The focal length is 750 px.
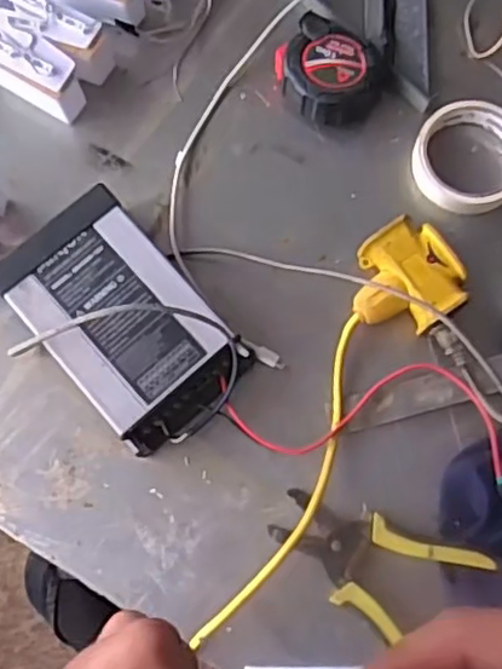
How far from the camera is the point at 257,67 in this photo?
650 mm

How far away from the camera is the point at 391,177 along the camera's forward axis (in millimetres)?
622

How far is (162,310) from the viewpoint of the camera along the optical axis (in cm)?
55.1

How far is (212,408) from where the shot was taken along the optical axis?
1.849 ft

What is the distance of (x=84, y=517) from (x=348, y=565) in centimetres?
19.8

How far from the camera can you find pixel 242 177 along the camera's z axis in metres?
0.63

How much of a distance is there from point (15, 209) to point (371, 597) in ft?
1.35

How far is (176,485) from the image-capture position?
565 millimetres

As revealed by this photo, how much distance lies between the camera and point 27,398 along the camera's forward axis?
586 mm

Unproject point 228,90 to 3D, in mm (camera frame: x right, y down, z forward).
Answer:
(-20, -213, 646)

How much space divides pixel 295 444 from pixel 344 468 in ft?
0.13

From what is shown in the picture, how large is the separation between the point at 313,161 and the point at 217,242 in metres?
0.11

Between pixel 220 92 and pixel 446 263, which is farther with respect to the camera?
pixel 220 92

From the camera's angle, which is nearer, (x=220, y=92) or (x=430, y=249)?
(x=430, y=249)

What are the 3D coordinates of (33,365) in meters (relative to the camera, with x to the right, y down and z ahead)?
(-0.169, 0.024, 0.586)

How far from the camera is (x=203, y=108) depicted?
2.108ft

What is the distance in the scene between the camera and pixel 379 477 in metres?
0.56

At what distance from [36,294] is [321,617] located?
0.31 m

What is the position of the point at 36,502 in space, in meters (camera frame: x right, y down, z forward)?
(-0.160, 0.125, 0.569)

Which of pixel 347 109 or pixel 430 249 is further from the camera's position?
pixel 347 109

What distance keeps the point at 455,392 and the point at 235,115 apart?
29.6 cm
